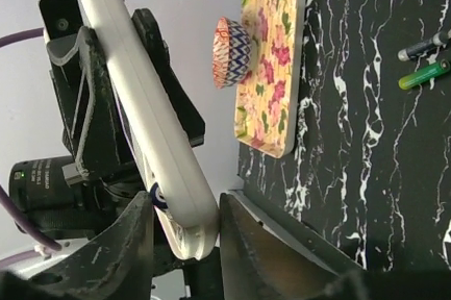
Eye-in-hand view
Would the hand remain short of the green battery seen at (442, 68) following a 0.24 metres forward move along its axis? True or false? False.
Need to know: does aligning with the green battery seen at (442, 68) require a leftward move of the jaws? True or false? False.
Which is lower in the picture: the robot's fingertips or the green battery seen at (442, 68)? The robot's fingertips.
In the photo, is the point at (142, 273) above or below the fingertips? Below.
